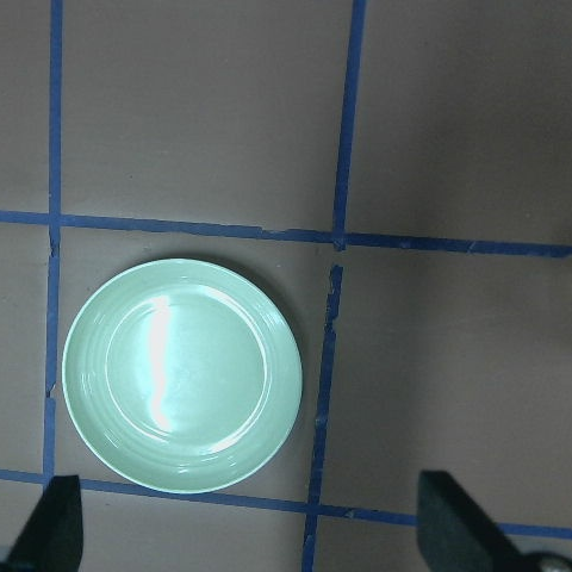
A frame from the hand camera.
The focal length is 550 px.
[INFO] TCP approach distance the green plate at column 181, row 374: 31.9 centimetres
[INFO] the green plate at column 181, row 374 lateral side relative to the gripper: left
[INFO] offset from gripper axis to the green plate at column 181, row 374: left by 3.1 centimetres, down by 5.3 centimetres
